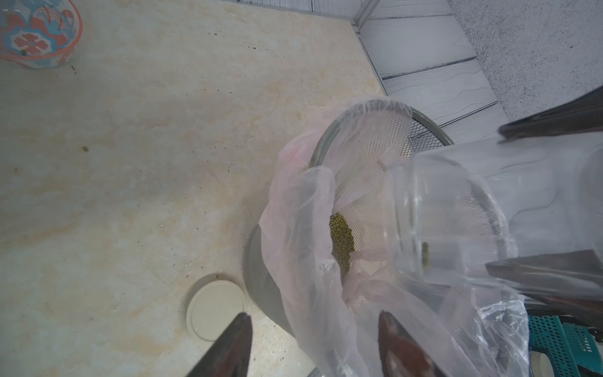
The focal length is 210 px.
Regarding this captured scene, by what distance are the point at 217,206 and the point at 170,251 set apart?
8.9cm

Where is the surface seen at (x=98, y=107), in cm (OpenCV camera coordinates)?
(-30.5, -12.5, 30.5)

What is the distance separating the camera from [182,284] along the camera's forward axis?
29.9 cm

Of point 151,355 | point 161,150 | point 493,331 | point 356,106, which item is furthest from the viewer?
point 161,150

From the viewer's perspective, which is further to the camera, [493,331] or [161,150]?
[161,150]

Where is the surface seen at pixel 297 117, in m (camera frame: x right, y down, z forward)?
(-0.026, -0.176, 0.482)

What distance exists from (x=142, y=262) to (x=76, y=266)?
6.4cm

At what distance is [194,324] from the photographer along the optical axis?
0.964ft

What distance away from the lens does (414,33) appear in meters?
0.641

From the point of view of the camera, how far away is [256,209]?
37.9cm

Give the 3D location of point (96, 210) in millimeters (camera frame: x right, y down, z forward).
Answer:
(-279, 12, 276)

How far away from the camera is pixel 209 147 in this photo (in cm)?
36.7

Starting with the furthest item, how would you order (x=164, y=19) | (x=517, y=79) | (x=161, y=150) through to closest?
1. (x=517, y=79)
2. (x=164, y=19)
3. (x=161, y=150)

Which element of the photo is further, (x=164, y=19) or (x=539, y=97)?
(x=539, y=97)

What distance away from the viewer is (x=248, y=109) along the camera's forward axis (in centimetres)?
42.6

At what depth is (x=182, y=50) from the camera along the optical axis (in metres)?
0.391

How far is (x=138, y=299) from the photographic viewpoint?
0.273 m

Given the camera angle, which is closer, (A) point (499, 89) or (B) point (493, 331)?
(B) point (493, 331)

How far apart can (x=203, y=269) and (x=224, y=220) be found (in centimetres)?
7.5

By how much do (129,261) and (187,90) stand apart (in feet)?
0.908

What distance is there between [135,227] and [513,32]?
2.770ft

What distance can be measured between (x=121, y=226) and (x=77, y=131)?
137 millimetres

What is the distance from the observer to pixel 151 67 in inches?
13.98
